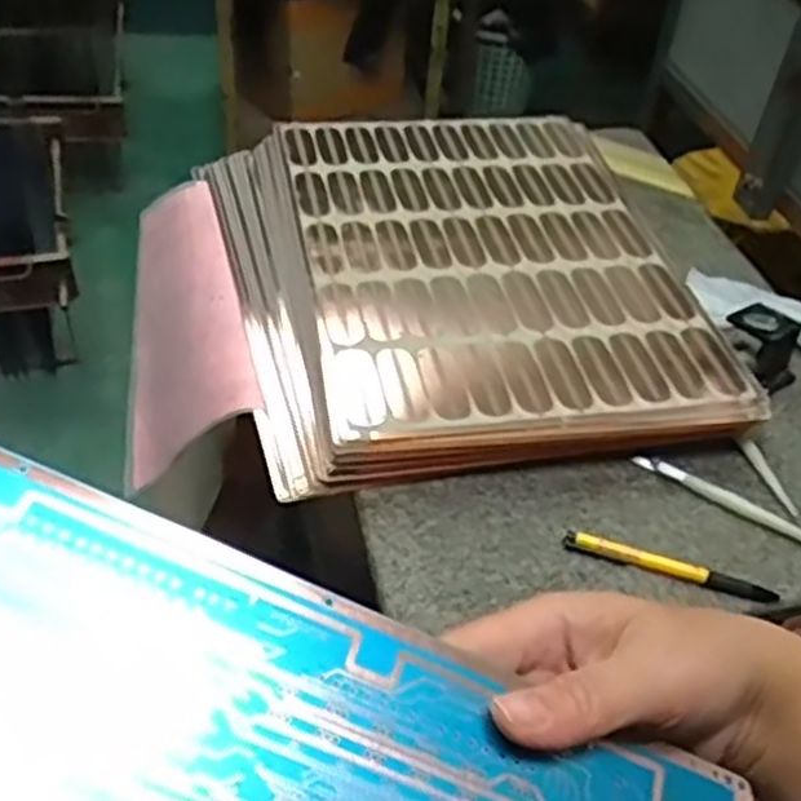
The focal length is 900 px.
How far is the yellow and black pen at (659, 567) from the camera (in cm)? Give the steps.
Edge pixels: (563, 536), (779, 598)
True span across the line of sight ≈ 14.1 cm
Span in the image = sqrt((779 - 563)^2 + (598 - 536)^2) = 225 px
Distance from the camera = focal length * true span / span in the image = 900 * 14.1 / 225 = 56.4 cm
